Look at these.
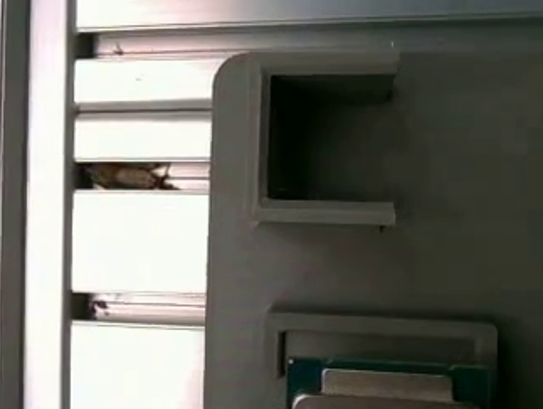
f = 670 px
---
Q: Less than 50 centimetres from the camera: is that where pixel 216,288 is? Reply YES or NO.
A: YES
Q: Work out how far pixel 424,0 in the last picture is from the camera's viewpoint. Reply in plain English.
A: 18.2 centimetres.
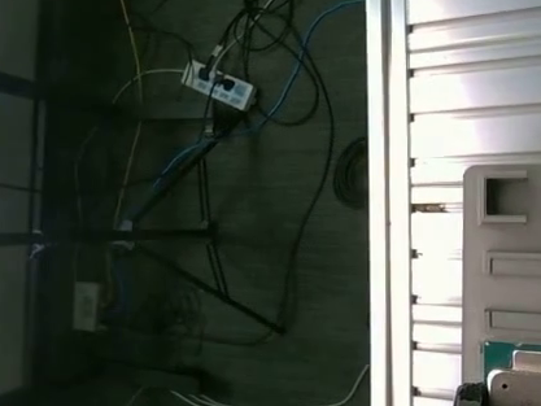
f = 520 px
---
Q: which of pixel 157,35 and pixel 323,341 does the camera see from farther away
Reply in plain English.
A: My answer is pixel 157,35.
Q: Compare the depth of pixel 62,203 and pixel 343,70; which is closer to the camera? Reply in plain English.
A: Pretty sure it's pixel 343,70.
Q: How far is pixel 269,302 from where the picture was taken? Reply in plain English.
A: I'd say 130.4 centimetres.
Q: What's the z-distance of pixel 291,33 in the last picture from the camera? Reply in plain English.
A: I'd say 132.1 centimetres.
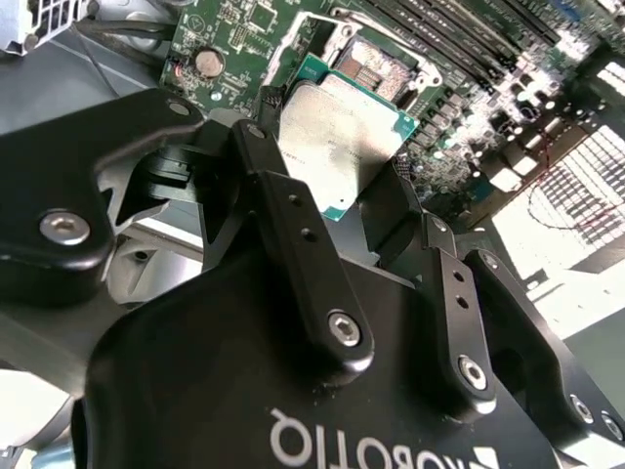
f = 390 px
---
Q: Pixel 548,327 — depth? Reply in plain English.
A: The camera is 10.8 centimetres from pixel 548,327.
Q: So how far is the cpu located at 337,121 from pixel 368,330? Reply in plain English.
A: Close to 9.6 centimetres.
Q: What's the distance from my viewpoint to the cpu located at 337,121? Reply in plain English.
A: About 14.6 centimetres.
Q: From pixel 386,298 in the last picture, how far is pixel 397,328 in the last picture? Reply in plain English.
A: roughly 0.8 centimetres
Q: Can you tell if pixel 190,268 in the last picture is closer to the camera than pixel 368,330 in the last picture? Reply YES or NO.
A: NO
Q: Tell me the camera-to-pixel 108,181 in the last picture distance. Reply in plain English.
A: 8.1 centimetres.
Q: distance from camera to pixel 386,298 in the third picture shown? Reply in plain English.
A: It's about 9.2 centimetres away.
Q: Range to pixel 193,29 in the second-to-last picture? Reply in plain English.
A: Close to 142.9 centimetres.
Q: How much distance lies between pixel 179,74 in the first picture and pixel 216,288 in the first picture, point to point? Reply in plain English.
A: Looks like 6.3 centimetres.
